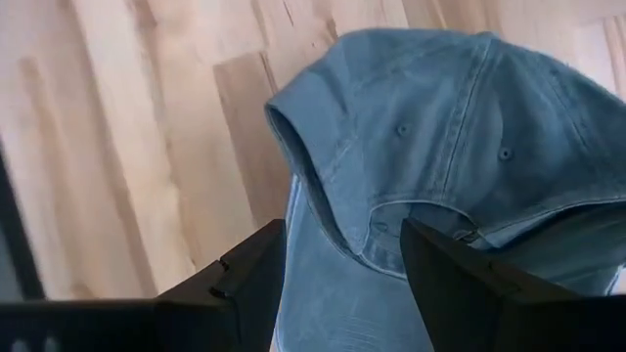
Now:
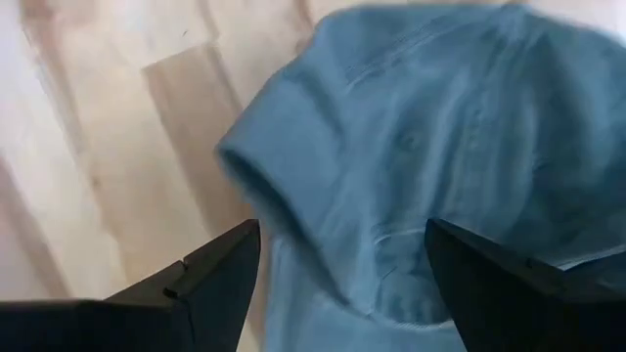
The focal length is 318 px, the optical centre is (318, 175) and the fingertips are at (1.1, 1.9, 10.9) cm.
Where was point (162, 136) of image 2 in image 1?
[221, 115]
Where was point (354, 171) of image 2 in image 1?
[357, 147]
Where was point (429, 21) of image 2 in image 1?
[422, 41]
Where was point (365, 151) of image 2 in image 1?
[367, 134]
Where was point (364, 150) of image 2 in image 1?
[367, 133]
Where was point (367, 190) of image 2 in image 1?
[368, 166]
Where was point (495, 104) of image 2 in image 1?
[471, 107]
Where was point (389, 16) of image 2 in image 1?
[391, 36]
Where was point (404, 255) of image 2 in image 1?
[393, 220]
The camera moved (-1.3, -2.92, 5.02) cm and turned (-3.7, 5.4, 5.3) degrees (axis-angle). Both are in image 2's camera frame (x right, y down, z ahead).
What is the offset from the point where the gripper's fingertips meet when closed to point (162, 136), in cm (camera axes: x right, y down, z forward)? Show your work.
Match in image 1: (221, 115)
Lens distortion: small
Without the rotation = (221, 115) rotated by (3.7, -5.4, -5.3) degrees = (179, 102)
Disparity in y = 102 - 136 = -34 px
Pixels from centre = 102 - 175 = -73 px
Depth = (focal length × move down - pixels from centre × move ahead) / disparity = (318 × (-2.92) - (-73) × 5.02) / (-34) = (-928.56 - (-366.46)) / (-34) = -562.1 / (-34) = 16.5 cm
Right of the camera = (x - centre x) × depth / focal length = (162 - 318) × 16.5 / 318 = -8.1 cm
Down from the camera = (y - centre y) × depth / focal length = (136 - 175) × 16.5 / 318 = -2.0 cm
From the fingertips = (right, down, depth) - fingertips = (-8.1, -2.0, 16.5) - (1.1, 1.9, 10.9) = (-9.2, -3.9, 5.6) cm
Between the fingers? no
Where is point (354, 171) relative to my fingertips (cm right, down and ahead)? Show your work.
Match in image 1: (357, 147)
Lens distortion: small
Without the rotation = (357, 147) rotated by (3.7, -5.4, -5.3) degrees = (323, 124)
Disparity in y = 124 - 171 = -47 px
Pixels from centre = 124 - 175 = -51 px
Depth = (focal length × move down - pixels from centre × move ahead) / disparity = (318 × (-2.92) - (-51) × 5.02) / (-47) = (-928.56 - (-256.02)) / (-47) = -672.54 / (-47) = 14.3 cm
Right of the camera = (x - centre x) × depth / focal length = (354 - 318) × 14.3 / 318 = 1.6 cm
Down from the camera = (y - centre y) × depth / focal length = (171 - 175) × 14.3 / 318 = -0.2 cm
From the fingertips = (right, down, depth) - fingertips = (1.6, -0.2, 14.3) - (1.1, 1.9, 10.9) = (0.5, -2.1, 3.4) cm
Between the fingers? no
